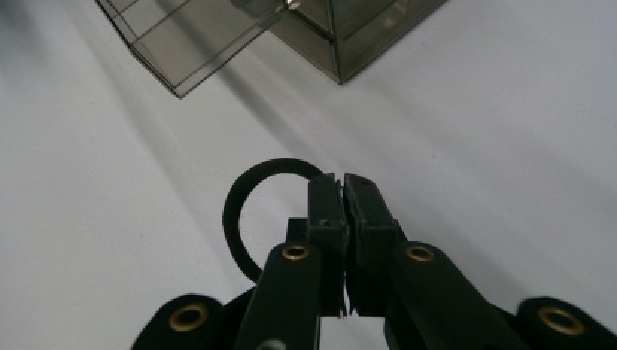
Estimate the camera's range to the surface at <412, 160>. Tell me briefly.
17.9 centimeters.
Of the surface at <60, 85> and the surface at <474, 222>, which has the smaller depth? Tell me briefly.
Going with the surface at <474, 222>.
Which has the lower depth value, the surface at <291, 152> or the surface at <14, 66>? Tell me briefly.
Going with the surface at <291, 152>.
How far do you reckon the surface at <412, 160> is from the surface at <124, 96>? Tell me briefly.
Close to 21.6 centimeters.
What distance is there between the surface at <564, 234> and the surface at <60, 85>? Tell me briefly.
Close to 35.9 centimeters.
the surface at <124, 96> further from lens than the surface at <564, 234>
yes
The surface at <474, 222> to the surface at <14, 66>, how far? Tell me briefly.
Somewhere around 38.9 centimeters.
